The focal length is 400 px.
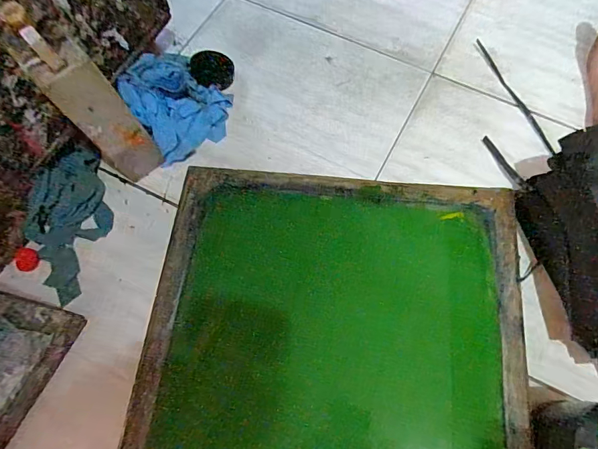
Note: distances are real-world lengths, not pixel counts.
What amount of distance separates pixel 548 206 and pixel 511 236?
6.2cm

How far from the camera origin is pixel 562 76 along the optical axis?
0.645m

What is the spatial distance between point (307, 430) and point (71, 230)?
1.398 ft

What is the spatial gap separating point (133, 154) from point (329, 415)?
0.438m

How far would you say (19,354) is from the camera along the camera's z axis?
49.9cm

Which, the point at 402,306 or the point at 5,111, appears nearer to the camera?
the point at 402,306

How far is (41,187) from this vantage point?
0.586m

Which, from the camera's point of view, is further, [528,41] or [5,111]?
[528,41]

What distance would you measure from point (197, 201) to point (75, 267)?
20.5 cm

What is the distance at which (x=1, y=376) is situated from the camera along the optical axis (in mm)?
494

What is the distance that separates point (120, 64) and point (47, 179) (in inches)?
7.72

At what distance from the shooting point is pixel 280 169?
1.988 ft

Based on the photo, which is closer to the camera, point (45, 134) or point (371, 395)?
point (371, 395)

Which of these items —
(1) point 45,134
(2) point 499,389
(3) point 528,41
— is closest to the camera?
(2) point 499,389

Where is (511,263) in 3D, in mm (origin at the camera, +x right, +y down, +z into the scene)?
(276, 50, 482)

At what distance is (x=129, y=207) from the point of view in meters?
0.637

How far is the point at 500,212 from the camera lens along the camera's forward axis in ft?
1.681

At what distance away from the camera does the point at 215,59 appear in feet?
2.285

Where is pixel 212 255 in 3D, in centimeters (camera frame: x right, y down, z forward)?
(-10.6, 4.1, 51.5)

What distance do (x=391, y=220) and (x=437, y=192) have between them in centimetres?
7.6

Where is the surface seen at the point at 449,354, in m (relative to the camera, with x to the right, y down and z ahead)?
(0.186, 0.159, 0.456)

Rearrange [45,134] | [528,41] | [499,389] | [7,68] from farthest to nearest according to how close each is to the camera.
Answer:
[528,41]
[45,134]
[7,68]
[499,389]

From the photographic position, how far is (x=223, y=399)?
0.468 metres
